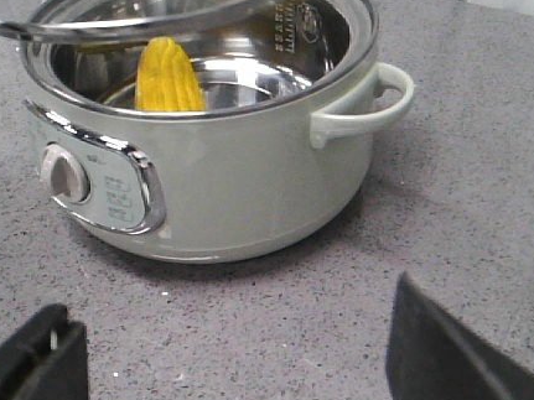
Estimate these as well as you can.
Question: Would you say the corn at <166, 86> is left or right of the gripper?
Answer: Left

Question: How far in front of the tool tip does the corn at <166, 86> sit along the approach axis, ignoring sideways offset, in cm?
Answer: 33.2 cm

